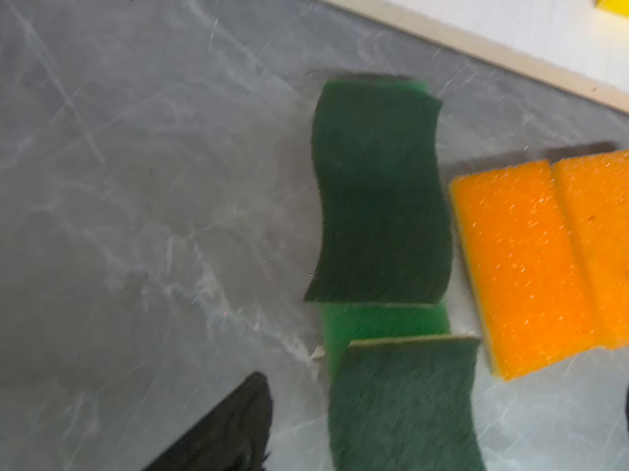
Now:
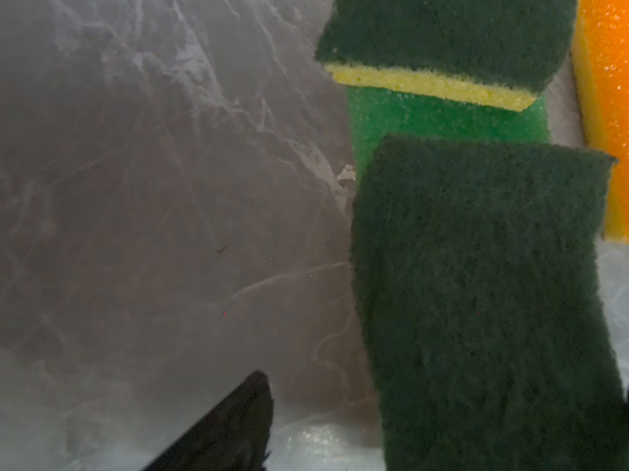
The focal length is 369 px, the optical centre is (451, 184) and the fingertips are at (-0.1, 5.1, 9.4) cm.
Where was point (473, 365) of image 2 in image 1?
out of view
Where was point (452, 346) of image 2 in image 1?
out of view
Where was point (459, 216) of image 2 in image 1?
[391, 393]
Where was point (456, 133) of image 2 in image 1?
[390, 325]
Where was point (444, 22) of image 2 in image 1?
[379, 277]
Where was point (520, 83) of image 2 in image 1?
[425, 302]
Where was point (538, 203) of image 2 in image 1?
[437, 378]
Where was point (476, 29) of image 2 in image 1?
[397, 277]
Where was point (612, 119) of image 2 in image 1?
[486, 301]
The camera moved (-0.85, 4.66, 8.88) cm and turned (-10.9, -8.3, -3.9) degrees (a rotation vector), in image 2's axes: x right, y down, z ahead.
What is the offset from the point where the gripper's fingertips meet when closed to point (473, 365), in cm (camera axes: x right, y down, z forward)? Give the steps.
Same point in image 1: out of view, so can't triangulate
Estimated depth ≈ 9.0 cm
Right of the camera ≈ 0.6 cm
Down from the camera ≈ 4.2 cm
From the fingertips = (right, down, depth) − fingertips = (0.6, 4.2, 9.0) − (-0.1, 5.1, 9.4) = (0.7, -0.9, -0.4) cm
If I closed now, would that point be between the fingertips? maybe
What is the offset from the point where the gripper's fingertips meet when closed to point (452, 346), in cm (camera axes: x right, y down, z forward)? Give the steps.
Same point in image 1: out of view, so can't triangulate
Estimated depth ≈ 9.2 cm
Right of the camera ≈ 0.0 cm
Down from the camera ≈ 3.8 cm
From the fingertips = (right, down, depth) − fingertips = (0.0, 3.8, 9.2) − (-0.1, 5.1, 9.4) = (0.1, -1.3, -0.2) cm
If I closed now, would that point be between the fingertips? maybe
